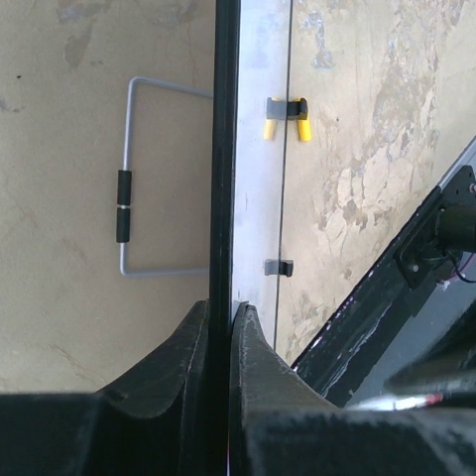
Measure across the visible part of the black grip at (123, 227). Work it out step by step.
Physical size ≈ 2.7 cm
Edges: (123, 208), (123, 242)
Apparent size = 242 − 208 = 34 px
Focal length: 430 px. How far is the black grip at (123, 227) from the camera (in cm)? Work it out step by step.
Depth = focal length × physical size / apparent size = 430 × 2.7 / 34 = 34.1 cm
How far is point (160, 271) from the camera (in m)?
0.359
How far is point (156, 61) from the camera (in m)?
0.328
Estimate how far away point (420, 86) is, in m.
0.534
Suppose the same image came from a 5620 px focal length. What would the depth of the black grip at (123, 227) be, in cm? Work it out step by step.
Depth = focal length × physical size / apparent size = 5620 × 2.7 / 34 = 446.3 cm
